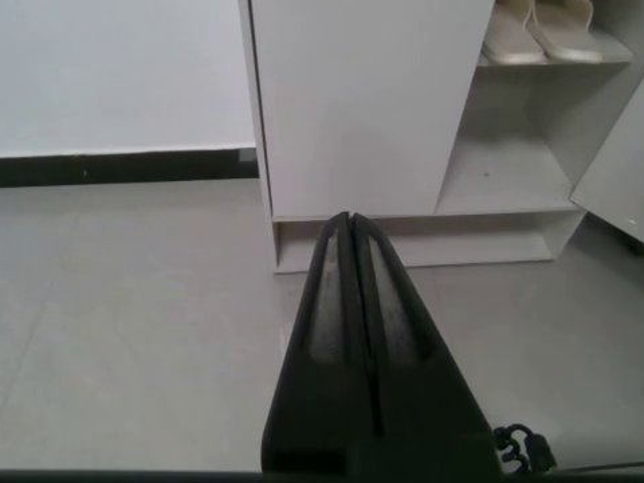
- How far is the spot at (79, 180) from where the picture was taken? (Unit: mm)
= 1039
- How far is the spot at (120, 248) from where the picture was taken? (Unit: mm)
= 939
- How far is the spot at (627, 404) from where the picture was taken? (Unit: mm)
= 744
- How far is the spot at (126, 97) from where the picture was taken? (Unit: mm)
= 907
